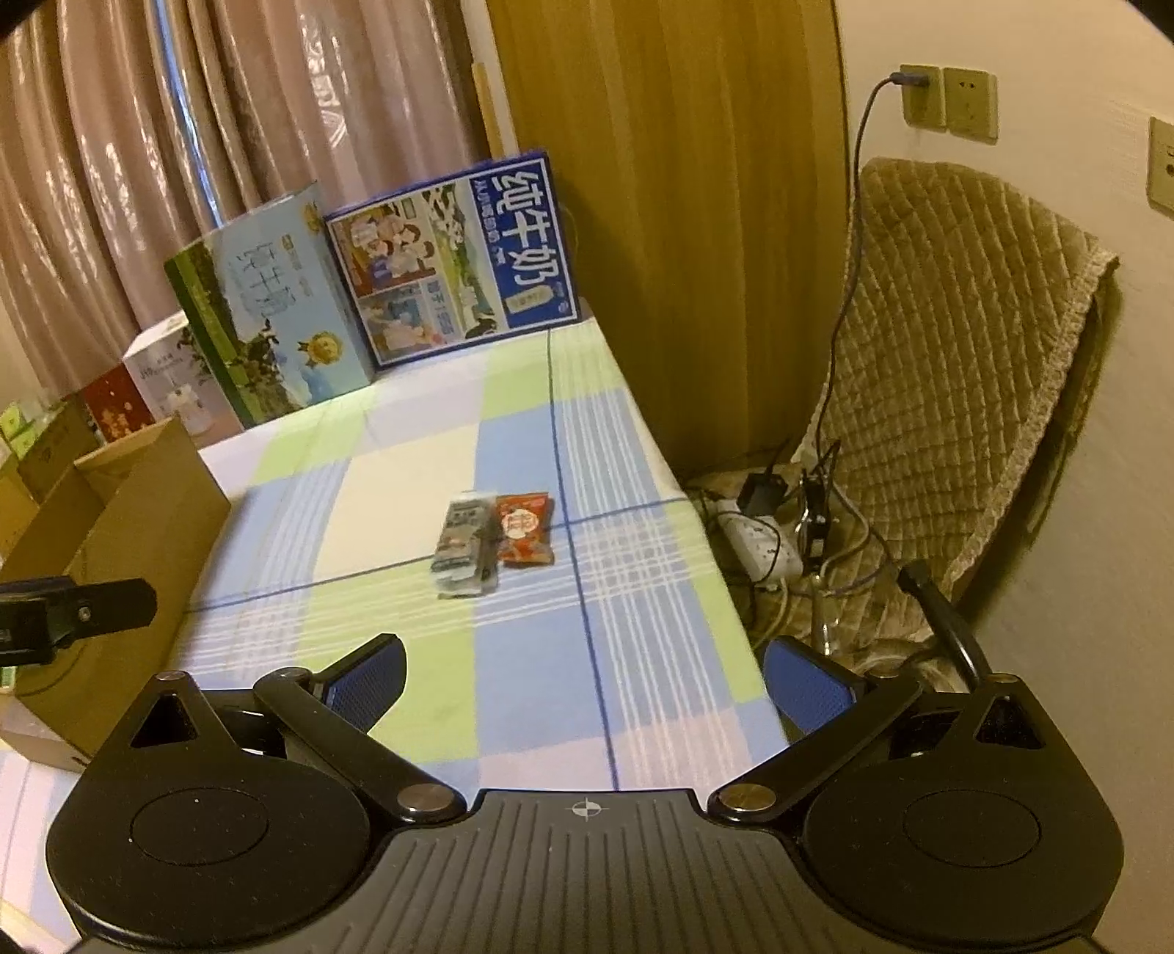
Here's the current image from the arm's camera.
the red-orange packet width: 35 millimeters.
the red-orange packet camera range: 414 millimeters.
